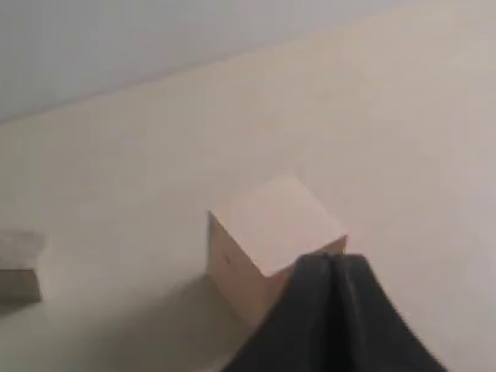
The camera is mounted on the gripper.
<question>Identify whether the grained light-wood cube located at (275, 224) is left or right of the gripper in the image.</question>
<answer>Should be left.</answer>
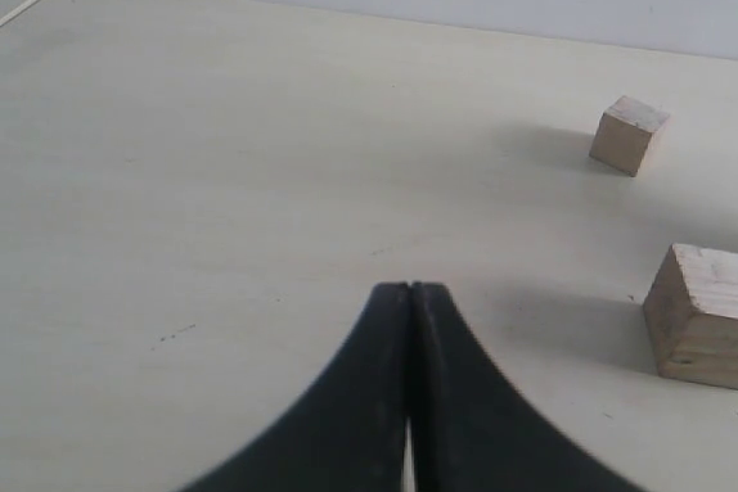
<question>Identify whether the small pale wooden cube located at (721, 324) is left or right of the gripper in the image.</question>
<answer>Should be right.</answer>
